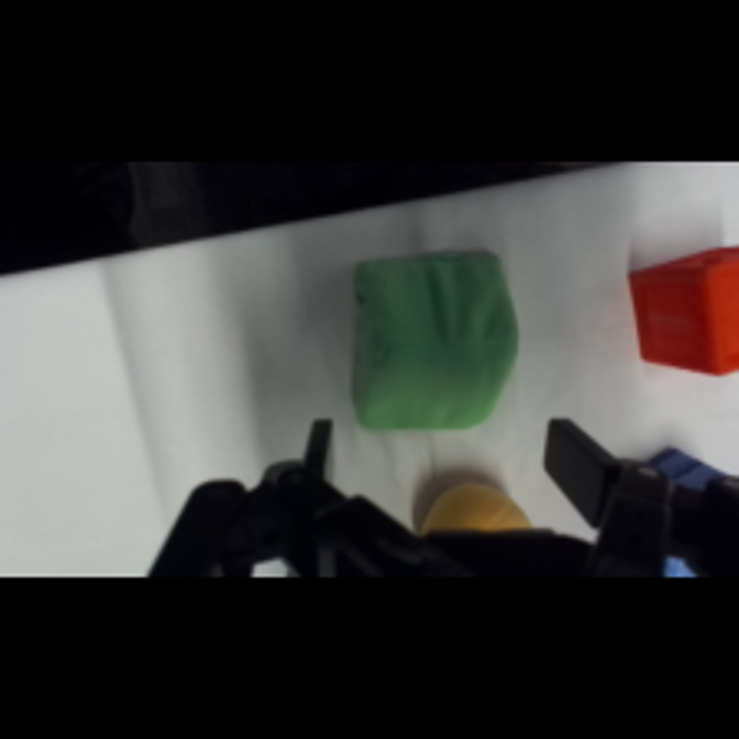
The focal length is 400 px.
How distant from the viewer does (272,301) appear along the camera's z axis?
0.739 feet

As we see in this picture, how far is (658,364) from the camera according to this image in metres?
0.237

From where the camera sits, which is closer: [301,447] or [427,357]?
[427,357]

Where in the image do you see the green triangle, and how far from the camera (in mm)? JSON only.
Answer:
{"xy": [433, 338], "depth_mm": 193}

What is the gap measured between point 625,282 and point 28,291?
33.8cm

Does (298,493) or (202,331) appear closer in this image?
(298,493)

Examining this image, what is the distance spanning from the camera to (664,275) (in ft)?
0.699

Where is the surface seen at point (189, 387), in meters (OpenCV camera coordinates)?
(-0.104, 0.008, 0.230)

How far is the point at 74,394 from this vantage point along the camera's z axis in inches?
8.88

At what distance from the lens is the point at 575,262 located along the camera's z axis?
234 millimetres

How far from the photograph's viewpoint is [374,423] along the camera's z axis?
21.8 centimetres

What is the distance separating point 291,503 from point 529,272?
198 mm

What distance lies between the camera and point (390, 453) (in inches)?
9.64

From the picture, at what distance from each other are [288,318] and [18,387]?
155 mm

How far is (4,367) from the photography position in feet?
0.724

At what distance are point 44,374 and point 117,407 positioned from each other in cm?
4.2

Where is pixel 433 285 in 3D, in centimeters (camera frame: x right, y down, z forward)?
(3.1, -4.4, 19.7)

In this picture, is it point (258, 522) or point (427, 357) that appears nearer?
point (258, 522)
